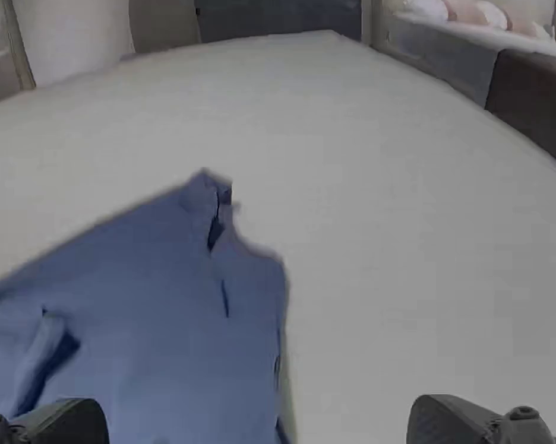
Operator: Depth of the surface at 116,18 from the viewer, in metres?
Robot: ~2.111 m
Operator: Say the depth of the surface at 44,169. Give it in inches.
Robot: ~16.5 in
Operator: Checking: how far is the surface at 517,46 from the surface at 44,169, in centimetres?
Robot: ~195.9 cm
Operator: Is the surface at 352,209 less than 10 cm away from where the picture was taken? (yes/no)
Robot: No
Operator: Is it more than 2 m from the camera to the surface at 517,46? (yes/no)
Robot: No
